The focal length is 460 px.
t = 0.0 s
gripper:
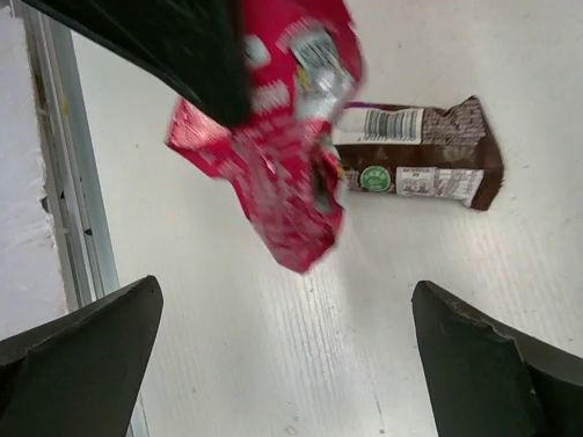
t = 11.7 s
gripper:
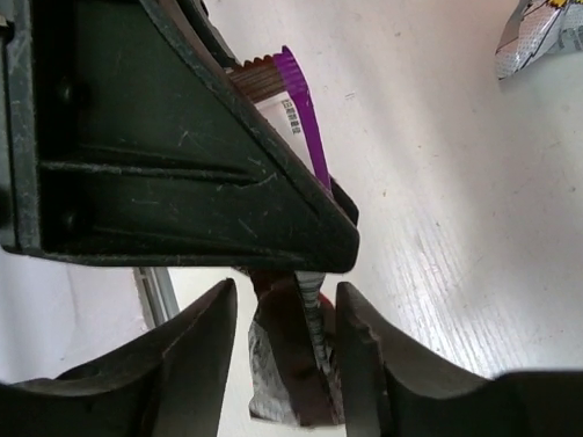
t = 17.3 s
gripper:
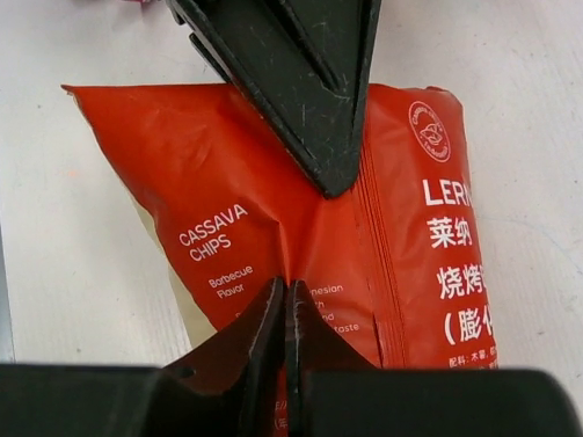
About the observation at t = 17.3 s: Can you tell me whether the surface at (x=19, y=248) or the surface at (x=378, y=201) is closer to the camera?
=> That's the surface at (x=378, y=201).
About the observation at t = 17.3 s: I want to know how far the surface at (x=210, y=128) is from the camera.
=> The depth is 154 mm.
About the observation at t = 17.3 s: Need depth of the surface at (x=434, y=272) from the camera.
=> About 163 mm from the camera.
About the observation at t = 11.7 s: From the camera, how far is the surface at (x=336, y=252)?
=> About 117 mm from the camera.
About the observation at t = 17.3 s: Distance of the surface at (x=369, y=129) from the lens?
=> 165 mm from the camera.
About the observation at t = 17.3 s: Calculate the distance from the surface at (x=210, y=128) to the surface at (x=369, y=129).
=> About 56 mm, straight-line.
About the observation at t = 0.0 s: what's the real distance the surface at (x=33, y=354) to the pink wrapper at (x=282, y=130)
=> I get 85 mm.
